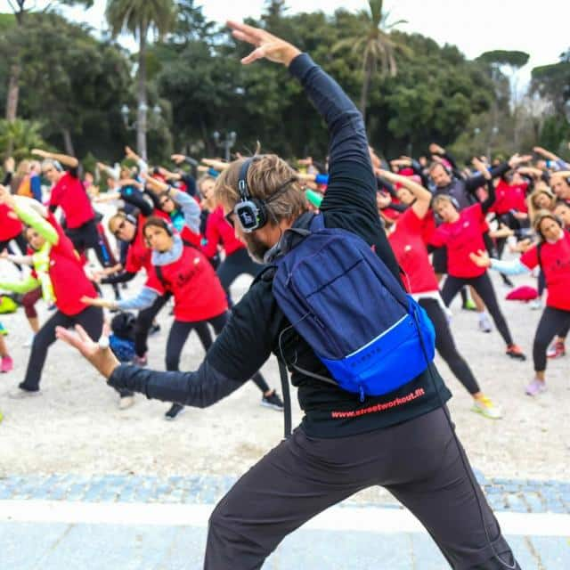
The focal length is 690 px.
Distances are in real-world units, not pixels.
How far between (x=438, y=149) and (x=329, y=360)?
863 centimetres

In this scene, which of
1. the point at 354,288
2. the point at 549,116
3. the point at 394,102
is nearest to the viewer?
the point at 354,288

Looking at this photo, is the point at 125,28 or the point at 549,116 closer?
the point at 549,116

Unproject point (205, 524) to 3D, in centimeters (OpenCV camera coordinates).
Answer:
(-39, 117, 336)

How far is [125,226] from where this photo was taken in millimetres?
6738

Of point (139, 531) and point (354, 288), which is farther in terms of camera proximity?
point (139, 531)

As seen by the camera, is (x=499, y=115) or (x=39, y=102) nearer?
(x=39, y=102)

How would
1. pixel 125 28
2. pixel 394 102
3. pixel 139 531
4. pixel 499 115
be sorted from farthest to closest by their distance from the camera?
pixel 499 115 → pixel 394 102 → pixel 125 28 → pixel 139 531

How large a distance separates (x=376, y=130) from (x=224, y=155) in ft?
35.8

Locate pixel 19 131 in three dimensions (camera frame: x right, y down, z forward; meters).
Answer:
(-11.47, -6.63, 29.56)

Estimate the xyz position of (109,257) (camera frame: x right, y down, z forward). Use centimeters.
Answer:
(-239, -37, 933)

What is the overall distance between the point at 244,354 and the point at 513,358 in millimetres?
5124

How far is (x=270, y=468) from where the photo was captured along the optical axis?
6.52 ft

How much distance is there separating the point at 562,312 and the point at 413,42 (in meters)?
50.8

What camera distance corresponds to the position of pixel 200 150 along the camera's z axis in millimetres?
49125

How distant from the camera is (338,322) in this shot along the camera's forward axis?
1765 millimetres

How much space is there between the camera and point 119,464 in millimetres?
4238

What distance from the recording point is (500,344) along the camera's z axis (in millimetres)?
7051

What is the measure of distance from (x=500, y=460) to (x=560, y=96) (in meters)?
7.74

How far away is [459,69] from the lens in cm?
4947

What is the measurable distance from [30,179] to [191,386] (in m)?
9.73

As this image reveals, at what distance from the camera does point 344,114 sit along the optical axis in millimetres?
2260

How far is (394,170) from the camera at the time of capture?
11875mm
